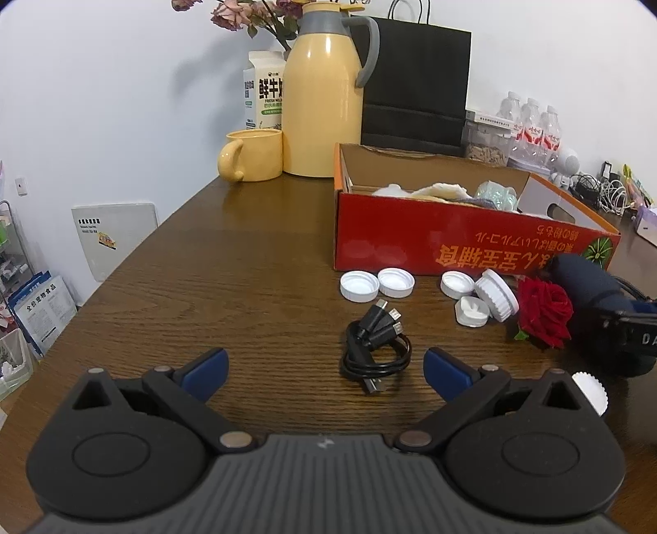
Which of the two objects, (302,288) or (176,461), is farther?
(302,288)

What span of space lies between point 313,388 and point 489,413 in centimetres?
11.1

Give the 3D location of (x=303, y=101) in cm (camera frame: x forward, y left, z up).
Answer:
(43.1, 3.7, 27.4)

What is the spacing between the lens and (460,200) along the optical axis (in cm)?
28.3

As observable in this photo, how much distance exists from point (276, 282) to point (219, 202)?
0.21 meters

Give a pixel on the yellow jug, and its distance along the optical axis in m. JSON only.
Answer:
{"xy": [324, 90], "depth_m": 0.419}

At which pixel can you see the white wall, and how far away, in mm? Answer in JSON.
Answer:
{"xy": [122, 103], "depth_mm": 646}

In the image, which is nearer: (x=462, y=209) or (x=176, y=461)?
(x=176, y=461)

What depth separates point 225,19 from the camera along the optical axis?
1.205 feet

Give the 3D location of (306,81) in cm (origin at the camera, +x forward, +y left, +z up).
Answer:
(41.2, 3.2, 30.2)

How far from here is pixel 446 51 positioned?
0.46m

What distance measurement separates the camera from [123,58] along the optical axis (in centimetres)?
56.7

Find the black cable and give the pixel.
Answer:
(375, 348)

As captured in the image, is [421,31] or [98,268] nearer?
[421,31]

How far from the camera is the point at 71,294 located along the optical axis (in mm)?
1081

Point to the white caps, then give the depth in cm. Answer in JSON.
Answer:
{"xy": [375, 283], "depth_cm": 23.8}

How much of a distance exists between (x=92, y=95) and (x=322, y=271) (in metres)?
0.98

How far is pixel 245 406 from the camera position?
155 millimetres

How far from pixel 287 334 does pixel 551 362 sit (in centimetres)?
19.8

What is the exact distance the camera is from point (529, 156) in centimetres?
60.7

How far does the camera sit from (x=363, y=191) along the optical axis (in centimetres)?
44.1

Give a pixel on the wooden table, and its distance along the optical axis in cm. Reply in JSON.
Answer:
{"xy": [246, 263], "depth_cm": 27.5}
